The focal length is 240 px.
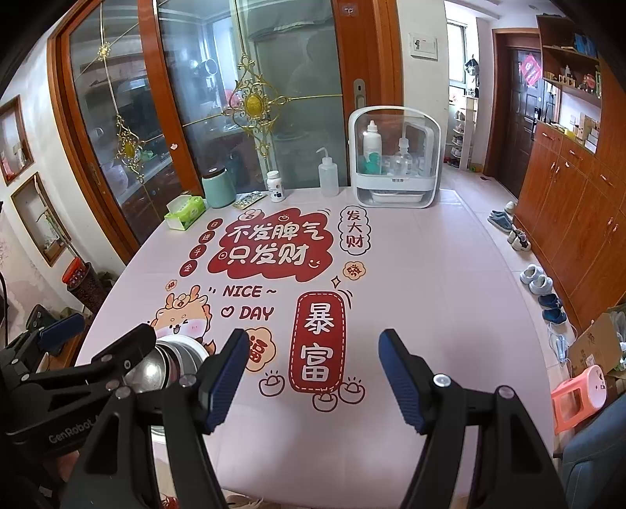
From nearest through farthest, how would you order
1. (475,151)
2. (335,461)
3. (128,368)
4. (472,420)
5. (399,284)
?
(472,420)
(128,368)
(335,461)
(399,284)
(475,151)

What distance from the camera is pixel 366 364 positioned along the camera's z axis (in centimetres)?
37.5

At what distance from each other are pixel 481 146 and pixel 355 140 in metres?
3.08

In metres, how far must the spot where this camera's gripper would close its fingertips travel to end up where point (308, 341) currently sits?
0.30

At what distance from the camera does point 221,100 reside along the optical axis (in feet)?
2.09

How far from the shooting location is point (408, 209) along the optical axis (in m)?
0.68

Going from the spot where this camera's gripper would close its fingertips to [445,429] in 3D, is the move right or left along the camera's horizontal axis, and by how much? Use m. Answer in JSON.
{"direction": "right", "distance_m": 0.042}

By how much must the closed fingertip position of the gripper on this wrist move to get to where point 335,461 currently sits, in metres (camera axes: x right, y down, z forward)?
(0.031, 0.245, 0.137)

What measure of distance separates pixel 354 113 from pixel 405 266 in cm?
42.9

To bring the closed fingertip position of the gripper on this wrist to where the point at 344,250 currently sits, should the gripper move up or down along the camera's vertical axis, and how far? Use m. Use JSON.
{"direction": "up", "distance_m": 0.083}

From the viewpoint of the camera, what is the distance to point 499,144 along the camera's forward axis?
2.09m

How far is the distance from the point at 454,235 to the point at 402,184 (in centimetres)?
20.3

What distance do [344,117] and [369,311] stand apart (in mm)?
626

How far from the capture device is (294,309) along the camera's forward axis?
1.550 ft

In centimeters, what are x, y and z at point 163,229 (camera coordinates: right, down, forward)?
(-57.8, -15.4, 77.7)

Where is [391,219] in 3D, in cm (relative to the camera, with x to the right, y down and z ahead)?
(22.1, -14.3, 64.8)

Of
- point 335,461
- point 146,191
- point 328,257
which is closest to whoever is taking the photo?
point 335,461

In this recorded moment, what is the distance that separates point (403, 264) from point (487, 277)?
0.724 feet

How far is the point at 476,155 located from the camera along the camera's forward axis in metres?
2.44

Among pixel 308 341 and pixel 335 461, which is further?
pixel 308 341

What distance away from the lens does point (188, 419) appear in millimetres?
62

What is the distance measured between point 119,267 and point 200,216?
1.12 m

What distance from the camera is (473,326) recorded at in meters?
0.39

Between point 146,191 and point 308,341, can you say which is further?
point 146,191

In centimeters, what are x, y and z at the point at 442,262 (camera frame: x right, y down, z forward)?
(30.8, -1.8, 51.5)

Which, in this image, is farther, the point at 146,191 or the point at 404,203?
the point at 146,191

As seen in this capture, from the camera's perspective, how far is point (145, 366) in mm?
298
